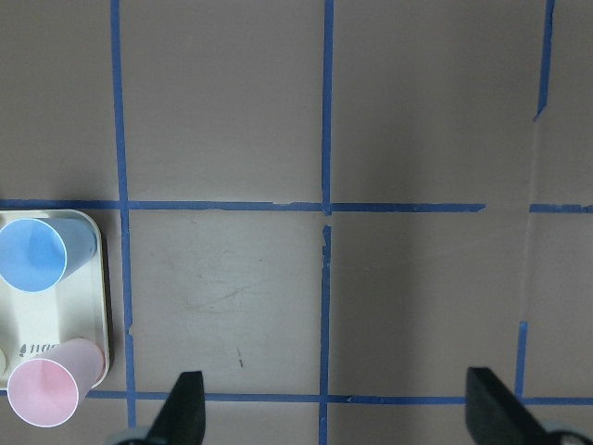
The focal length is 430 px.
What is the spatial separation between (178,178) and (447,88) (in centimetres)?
32.6

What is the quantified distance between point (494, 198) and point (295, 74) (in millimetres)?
272

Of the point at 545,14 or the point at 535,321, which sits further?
the point at 535,321

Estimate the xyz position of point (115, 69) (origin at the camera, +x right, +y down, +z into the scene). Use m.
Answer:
(-0.211, -0.173, 0.488)

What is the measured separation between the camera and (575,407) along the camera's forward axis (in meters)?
0.532

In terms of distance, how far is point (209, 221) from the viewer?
510mm

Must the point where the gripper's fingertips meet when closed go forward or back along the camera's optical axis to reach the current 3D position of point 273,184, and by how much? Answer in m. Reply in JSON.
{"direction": "forward", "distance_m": 0.342}

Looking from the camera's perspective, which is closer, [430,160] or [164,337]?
[430,160]

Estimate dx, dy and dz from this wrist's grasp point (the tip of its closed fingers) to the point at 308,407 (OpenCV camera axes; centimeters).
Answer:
(-0.2, 17.5, 37.7)

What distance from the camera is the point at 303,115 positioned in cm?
49.2

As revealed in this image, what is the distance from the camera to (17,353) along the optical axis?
53.3 centimetres

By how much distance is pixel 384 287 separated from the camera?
51.6 centimetres

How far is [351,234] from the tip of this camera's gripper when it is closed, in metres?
0.354

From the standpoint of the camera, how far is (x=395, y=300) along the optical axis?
518 millimetres

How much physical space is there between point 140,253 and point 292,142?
0.743ft

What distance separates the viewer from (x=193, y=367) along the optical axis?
534mm

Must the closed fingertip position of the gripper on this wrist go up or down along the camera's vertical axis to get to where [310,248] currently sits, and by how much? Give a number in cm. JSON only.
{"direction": "up", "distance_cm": 2.6}

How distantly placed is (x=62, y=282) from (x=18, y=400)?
0.446ft

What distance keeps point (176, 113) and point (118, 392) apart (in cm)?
35.5

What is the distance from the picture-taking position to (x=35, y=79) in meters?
0.491

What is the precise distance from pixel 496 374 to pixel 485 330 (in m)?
0.059

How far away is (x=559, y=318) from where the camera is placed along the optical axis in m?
0.518

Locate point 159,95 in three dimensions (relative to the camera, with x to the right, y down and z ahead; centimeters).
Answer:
(-16.2, -14.4, 49.2)

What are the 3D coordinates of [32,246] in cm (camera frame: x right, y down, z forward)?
(-30.4, 2.8, 48.5)
